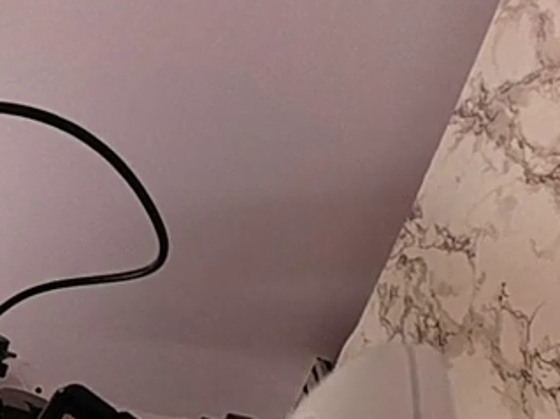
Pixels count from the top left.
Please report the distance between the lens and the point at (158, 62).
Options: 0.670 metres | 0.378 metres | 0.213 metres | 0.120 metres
0.670 metres
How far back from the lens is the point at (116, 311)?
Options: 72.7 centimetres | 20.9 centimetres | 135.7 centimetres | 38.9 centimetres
72.7 centimetres
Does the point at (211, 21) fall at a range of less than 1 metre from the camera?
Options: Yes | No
Yes
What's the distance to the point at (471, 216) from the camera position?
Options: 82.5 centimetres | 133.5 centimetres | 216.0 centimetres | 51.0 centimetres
51.0 centimetres
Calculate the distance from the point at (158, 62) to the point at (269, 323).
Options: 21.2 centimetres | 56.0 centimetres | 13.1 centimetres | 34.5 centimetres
34.5 centimetres
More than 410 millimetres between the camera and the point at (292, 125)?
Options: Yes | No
Yes
